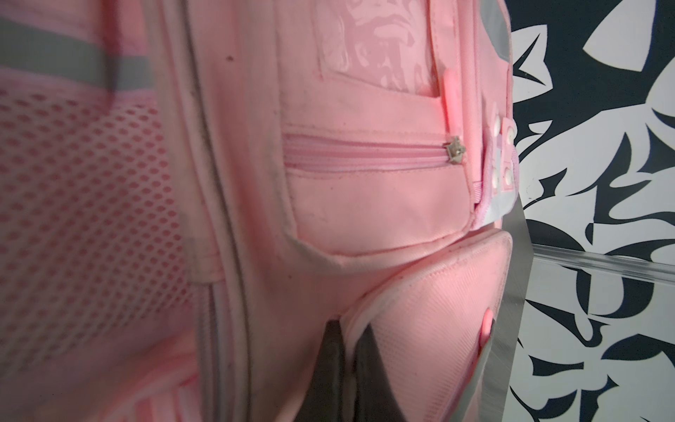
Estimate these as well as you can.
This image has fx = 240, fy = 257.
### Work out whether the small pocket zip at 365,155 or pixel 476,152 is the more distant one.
My answer is pixel 476,152.

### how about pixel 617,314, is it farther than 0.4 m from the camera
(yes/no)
yes

